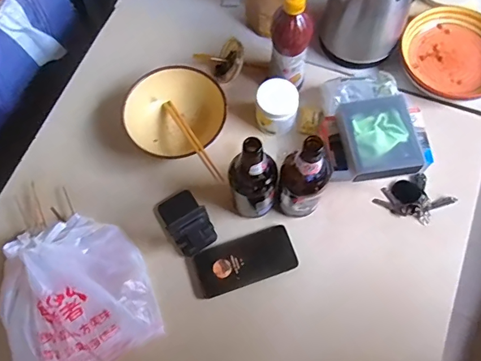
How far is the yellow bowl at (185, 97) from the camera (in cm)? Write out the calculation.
Edge pixels: (122, 112), (226, 112)
True size ≈ 18.7 cm
Size in the image = 226 - 122 = 104 px
Focal length ≈ 410 px
Depth = focal length * true size / size in the image = 410 * 18.7 / 104 = 73.7 cm
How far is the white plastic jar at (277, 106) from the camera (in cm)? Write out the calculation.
Edge pixels: (277, 77), (277, 135)
True size ≈ 10.3 cm
Size in the image = 135 - 77 = 58 px
Depth = focal length * true size / size in the image = 410 * 10.3 / 58 = 72.8 cm
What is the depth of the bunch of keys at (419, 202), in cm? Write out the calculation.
Edge pixels: (372, 201), (457, 200)
True size ≈ 14.8 cm
Size in the image = sqrt((457 - 372)^2 + (201 - 200)^2) = 85 px
Depth = focal length * true size / size in the image = 410 * 14.8 / 85 = 71.4 cm
